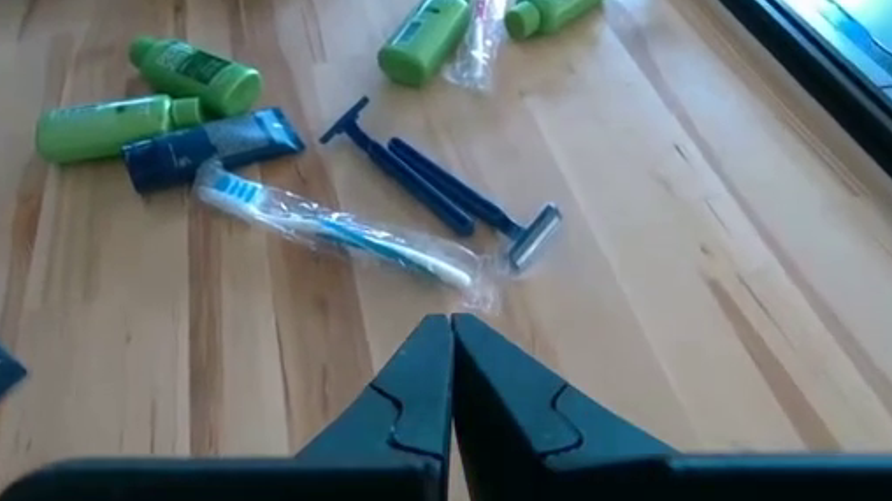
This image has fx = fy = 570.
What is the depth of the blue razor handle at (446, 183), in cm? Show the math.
Physical size ~ 9.7 cm
Opposite edges: (388, 143), (518, 233)
Size in the image = sqrt((518 - 388)**2 + (233 - 143)**2) = 158 px
Depth = focal length * physical size / size in the image = 570 * 9.7 / 158 = 35.0 cm
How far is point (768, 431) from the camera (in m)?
0.249
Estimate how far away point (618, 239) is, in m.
0.311
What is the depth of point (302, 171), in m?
0.349
